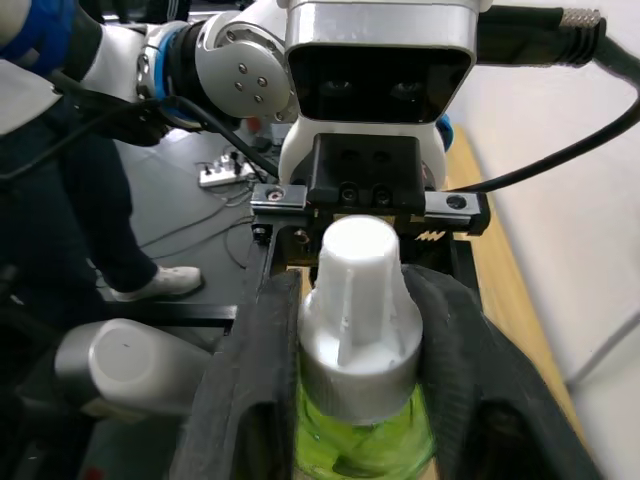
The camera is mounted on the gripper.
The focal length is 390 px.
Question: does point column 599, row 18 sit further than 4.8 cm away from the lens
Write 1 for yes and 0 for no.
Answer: 1

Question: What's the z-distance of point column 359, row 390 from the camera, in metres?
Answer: 0.077 m

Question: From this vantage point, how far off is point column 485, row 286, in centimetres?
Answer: 46.9 cm

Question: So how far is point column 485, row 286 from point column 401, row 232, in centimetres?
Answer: 38.6 cm

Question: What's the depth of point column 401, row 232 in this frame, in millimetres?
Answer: 128 mm

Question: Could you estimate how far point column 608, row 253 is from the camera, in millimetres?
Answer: 370 mm

